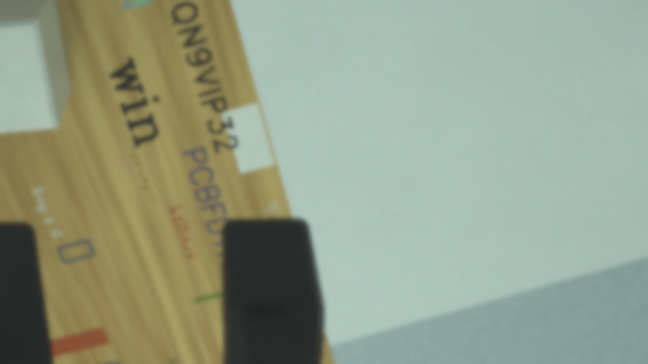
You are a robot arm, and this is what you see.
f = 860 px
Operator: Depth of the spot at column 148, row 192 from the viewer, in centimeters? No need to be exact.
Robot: 33
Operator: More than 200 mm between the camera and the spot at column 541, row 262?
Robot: yes
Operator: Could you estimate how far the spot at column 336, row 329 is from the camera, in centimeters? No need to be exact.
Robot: 37
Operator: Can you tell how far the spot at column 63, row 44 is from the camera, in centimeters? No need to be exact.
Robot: 29
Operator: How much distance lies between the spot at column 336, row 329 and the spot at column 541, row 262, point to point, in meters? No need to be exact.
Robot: 0.09
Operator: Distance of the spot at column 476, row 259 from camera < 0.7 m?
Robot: yes
